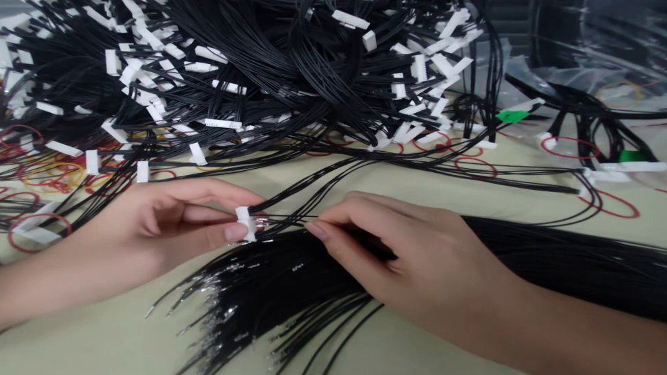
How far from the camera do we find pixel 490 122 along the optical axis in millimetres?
266

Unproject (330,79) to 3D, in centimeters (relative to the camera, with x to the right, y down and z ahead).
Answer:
(-0.1, -12.2, 17.4)

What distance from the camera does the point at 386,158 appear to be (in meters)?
0.220

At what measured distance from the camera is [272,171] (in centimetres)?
20.1

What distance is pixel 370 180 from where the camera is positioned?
214 mm

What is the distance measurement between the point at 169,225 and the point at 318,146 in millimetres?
156

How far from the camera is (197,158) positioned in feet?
0.552

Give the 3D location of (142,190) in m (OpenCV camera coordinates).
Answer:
(-0.100, 0.004, 0.095)

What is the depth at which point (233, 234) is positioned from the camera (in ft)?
0.416

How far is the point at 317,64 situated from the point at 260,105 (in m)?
0.069

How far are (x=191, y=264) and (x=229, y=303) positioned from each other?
4.3 cm

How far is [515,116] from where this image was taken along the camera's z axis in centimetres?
25.0

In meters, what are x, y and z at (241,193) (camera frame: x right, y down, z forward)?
(-0.057, 0.005, 0.128)

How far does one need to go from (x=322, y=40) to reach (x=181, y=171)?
0.747 feet

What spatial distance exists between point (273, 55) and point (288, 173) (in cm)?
14.9

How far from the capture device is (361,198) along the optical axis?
0.129 m

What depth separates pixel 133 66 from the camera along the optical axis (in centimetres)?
12.9
